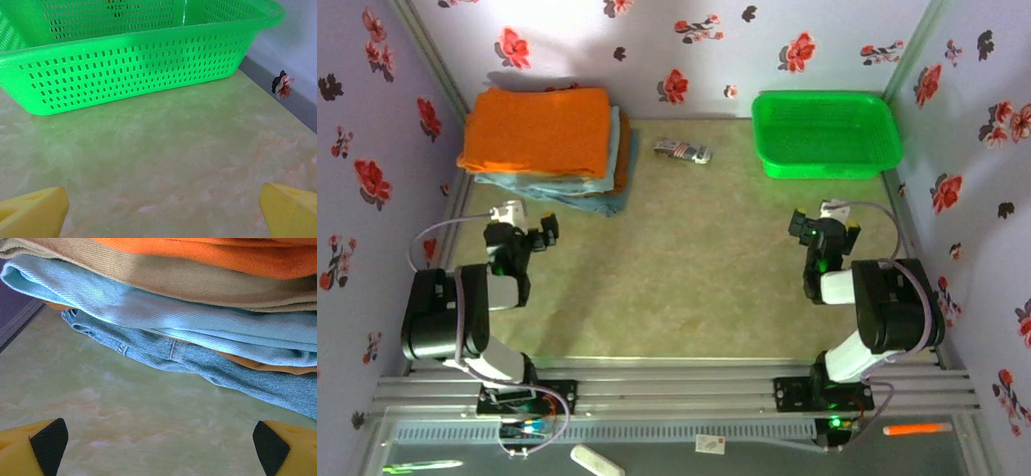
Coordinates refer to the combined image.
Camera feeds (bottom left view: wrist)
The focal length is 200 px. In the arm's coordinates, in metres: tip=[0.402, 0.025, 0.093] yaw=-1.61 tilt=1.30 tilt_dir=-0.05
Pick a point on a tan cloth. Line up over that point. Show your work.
Tan cloth: at (173, 280)
Where the gripper would land: (154, 466)
Offset right in the image ≈ 0.006 m
Offset up in the image ≈ 0.089 m
Image right, in the arm's axes = (cos(yaw), sin(yaw)) = (cos(-1.61), sin(-1.61)) = (-0.039, -0.999)
Image up, in the arm's axes = (-sin(yaw), cos(yaw)) = (0.999, -0.039)
Move = offset right × image right + offset up × image up = 0.006 × (-0.039, -0.999) + 0.089 × (0.999, -0.039) = (0.089, -0.009) m
Goal = tip + move = (0.402, 0.025) + (0.089, -0.009) = (0.491, 0.016) m
Length of the move = √(0.089² + (-0.009)²) = 0.089 m
Lined up before moving (within 0.02 m)? 0.089 ≥ 0.02, so no
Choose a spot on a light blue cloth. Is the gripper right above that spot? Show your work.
Light blue cloth: at (148, 307)
Where the gripper would land: (154, 466)
Offset right in the image ≈ -0.011 m
Offset up in the image ≈ 0.089 m
Image right, in the arm's axes = (cos(yaw), sin(yaw)) = (cos(-1.61), sin(-1.61)) = (-0.039, -0.999)
Image up, in the arm's axes = (-sin(yaw), cos(yaw)) = (0.999, -0.039)
Move = offset right × image right + offset up × image up = -0.011 × (-0.039, -0.999) + 0.089 × (0.999, -0.039) = (0.089, 0.008) m
Goal = tip + move = (0.402, 0.025) + (0.089, 0.008) = (0.491, 0.033) m
Length of the move = √(0.089² + 0.008²) = 0.089 m
Lined up (within 0.02 m)? 0.089 ≥ 0.02, so no
